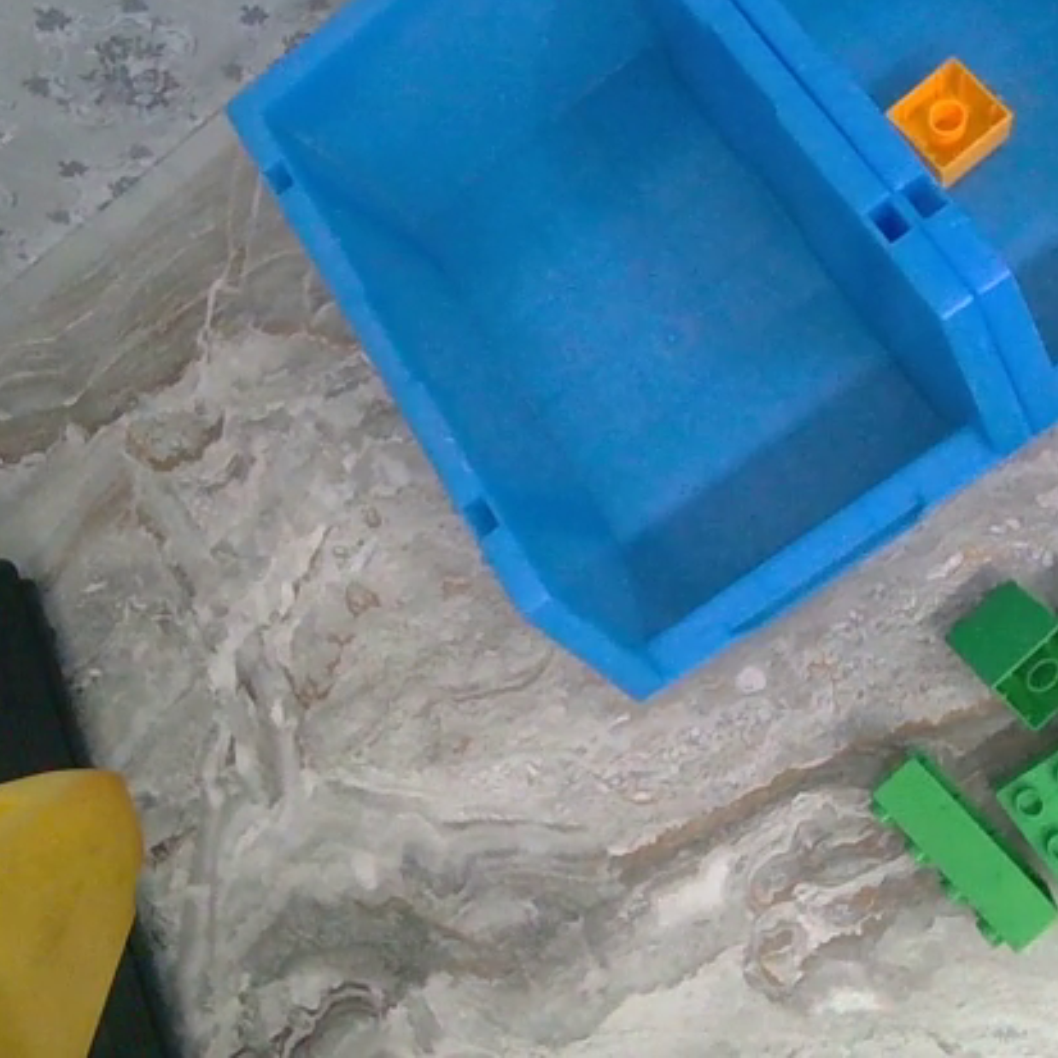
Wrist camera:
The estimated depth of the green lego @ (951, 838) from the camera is 32.1 cm.
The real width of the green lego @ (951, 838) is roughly 2.2 cm.
